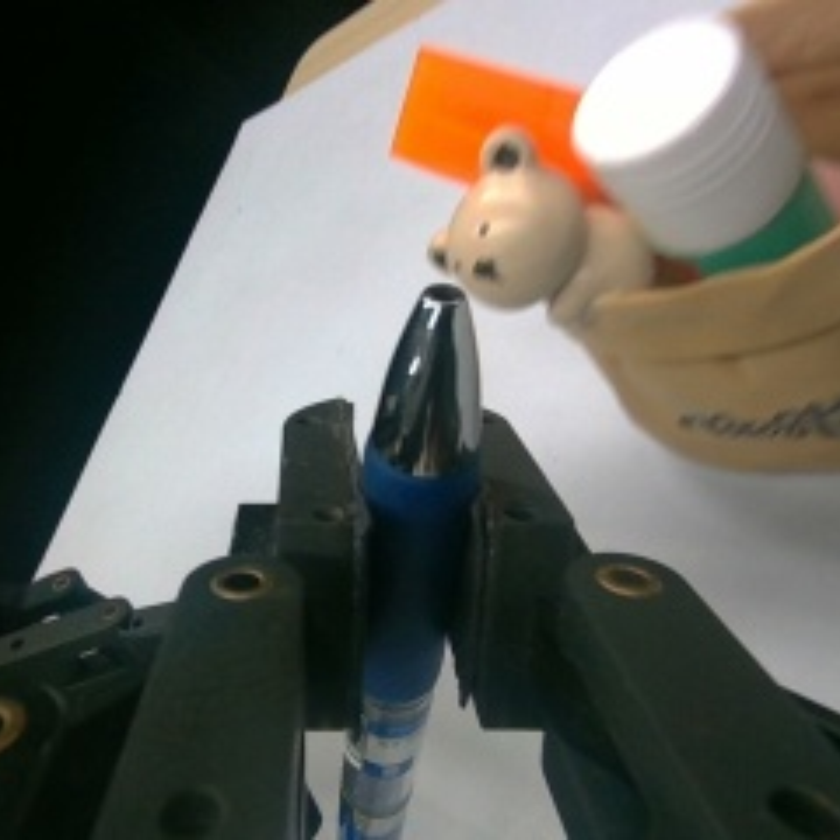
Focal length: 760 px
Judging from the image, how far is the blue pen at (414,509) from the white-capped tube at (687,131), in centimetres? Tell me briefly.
6.8 centimeters
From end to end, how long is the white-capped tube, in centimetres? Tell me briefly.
Around 3.5 centimeters long.
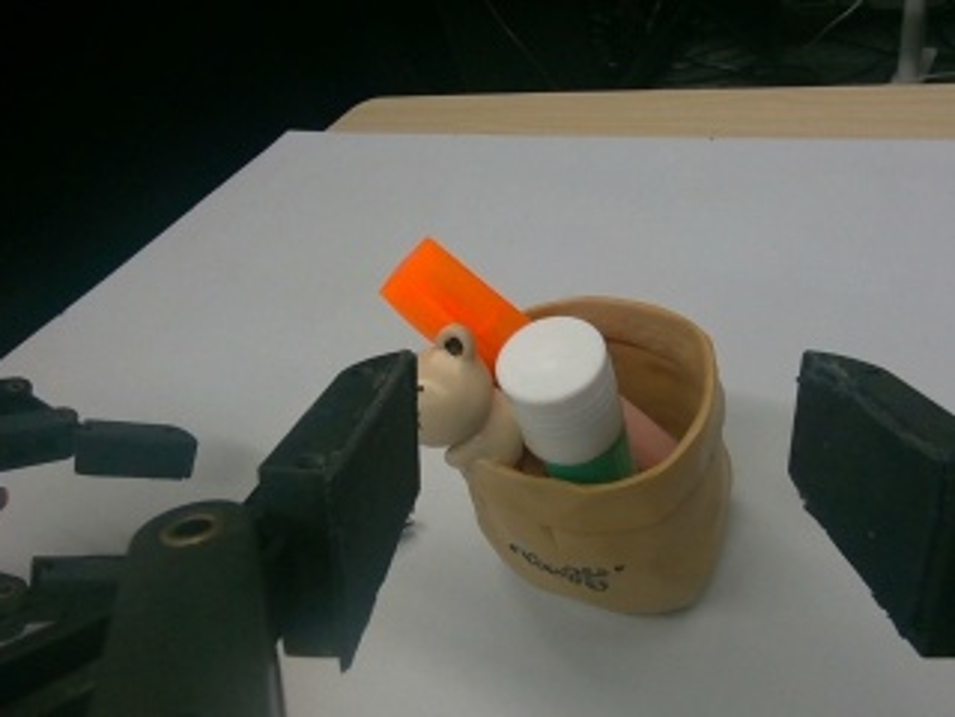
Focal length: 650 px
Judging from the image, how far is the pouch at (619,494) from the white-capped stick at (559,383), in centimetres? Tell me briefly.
3.3 centimeters
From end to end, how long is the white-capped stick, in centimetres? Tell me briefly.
Around 4.2 centimeters long.
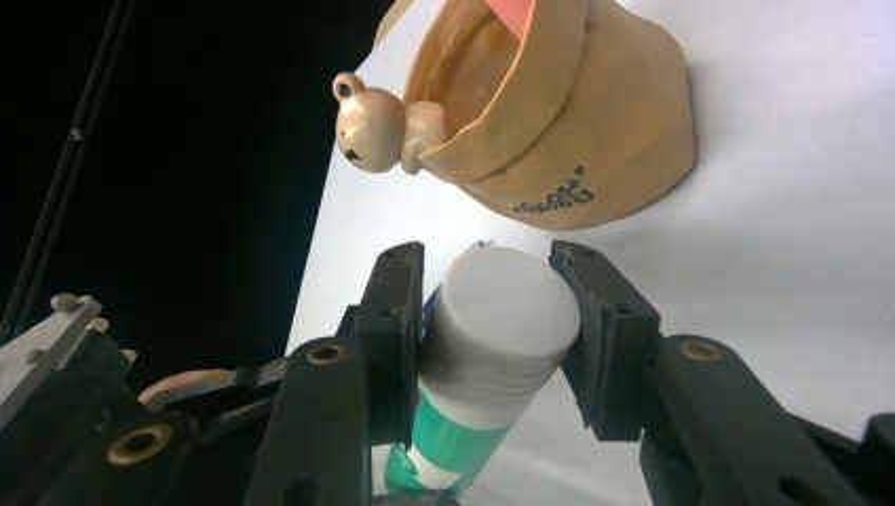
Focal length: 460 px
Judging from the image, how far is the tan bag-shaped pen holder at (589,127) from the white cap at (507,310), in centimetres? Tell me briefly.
7.1 centimeters
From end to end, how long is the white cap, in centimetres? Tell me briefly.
Around 3.4 centimeters long.
